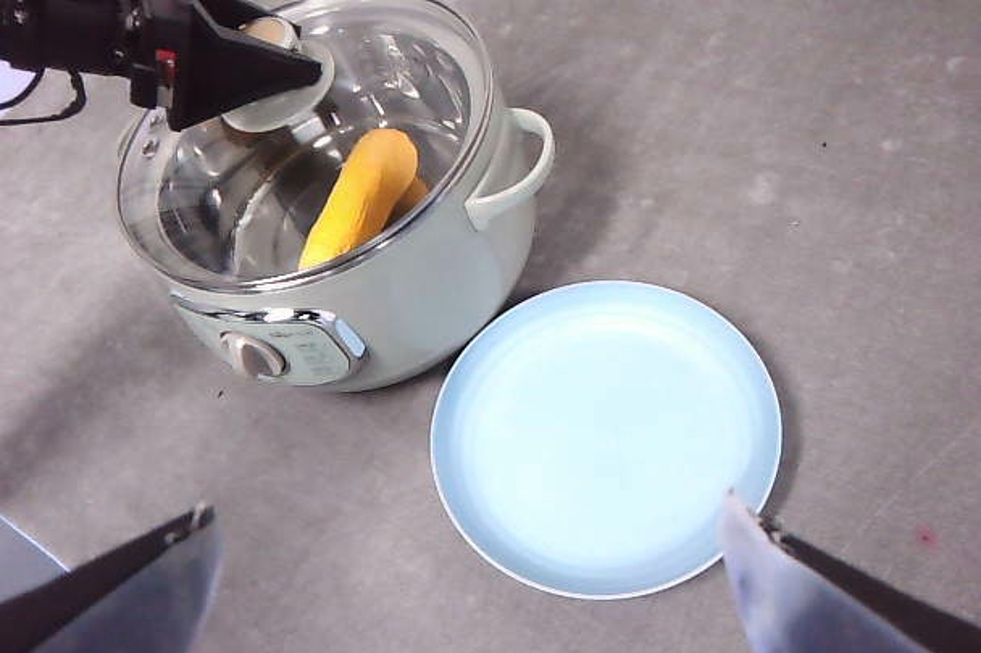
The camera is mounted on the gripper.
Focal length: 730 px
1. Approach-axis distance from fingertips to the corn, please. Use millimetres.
roughly 348 mm
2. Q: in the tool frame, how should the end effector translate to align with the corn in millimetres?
left by 70 mm; up by 18 mm
